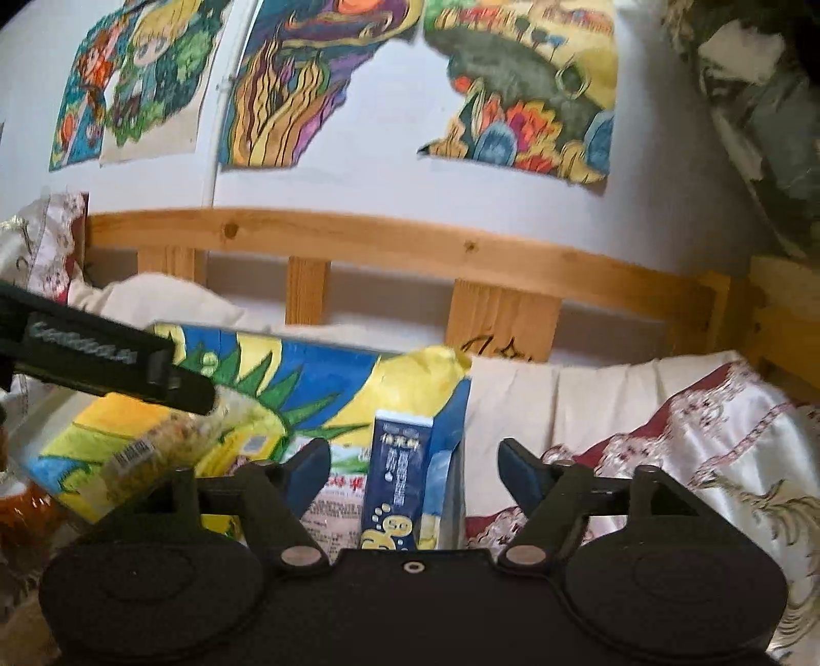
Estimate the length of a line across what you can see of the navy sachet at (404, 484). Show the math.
Real span ≈ 3.6 cm
Endpoints: (367, 479), (424, 487)
Span in pixels = √((424 - 367)² + (487 - 479)²) = 58 px
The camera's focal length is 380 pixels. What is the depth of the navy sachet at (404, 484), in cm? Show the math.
Distance from the camera = focal length × real span / span in pixels = 380 × 3.6 / 58 = 23.6 cm
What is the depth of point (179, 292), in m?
0.401
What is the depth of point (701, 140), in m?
0.351
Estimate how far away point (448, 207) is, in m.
0.438
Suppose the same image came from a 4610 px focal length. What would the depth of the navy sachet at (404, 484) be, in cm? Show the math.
Distance from the camera = focal length × real span / span in pixels = 4610 × 3.6 / 58 = 286.1 cm
